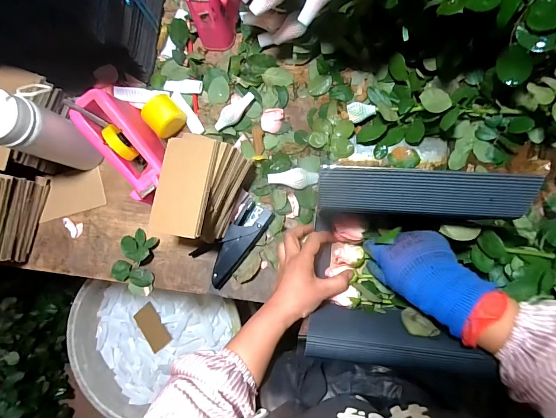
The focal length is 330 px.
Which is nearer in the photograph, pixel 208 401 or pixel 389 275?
pixel 208 401

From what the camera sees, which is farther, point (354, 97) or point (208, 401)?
point (354, 97)

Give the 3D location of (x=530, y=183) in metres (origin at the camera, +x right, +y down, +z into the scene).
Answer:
(0.242, -0.025, 0.316)

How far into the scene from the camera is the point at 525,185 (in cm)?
31.8

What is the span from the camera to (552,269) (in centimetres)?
43.2

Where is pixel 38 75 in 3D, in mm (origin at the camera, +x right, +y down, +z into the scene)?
(-380, -211, 523)

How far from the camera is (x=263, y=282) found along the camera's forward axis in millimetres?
558

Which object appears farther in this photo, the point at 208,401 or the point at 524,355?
the point at 208,401

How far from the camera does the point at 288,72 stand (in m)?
0.568

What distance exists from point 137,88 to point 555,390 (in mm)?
670

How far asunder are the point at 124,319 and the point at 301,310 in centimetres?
86.0

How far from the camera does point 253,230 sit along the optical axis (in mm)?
532

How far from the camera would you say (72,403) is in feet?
4.612

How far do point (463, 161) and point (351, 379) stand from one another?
37.1 cm

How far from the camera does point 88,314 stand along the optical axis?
1080 millimetres

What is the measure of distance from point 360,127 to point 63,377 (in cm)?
161.6

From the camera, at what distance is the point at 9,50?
1.675 ft

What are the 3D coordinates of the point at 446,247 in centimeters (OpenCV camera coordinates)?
(19.8, 4.6, 38.8)

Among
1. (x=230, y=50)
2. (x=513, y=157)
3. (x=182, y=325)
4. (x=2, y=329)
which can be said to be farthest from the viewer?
(x=2, y=329)

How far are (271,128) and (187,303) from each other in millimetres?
677

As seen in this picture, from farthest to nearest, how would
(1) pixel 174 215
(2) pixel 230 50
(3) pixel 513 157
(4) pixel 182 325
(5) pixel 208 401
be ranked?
(4) pixel 182 325, (2) pixel 230 50, (3) pixel 513 157, (1) pixel 174 215, (5) pixel 208 401

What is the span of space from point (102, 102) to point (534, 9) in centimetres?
57.9

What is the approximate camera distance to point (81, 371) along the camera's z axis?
3.398 ft
